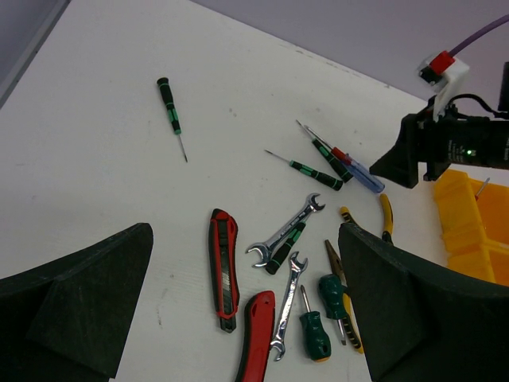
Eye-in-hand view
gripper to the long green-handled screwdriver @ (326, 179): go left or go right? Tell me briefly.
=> Right, that's it.
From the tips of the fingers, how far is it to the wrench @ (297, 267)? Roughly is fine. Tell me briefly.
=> Roughly 323 millimetres.
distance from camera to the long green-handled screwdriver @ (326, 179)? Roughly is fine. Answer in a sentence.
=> Its depth is about 528 millimetres.
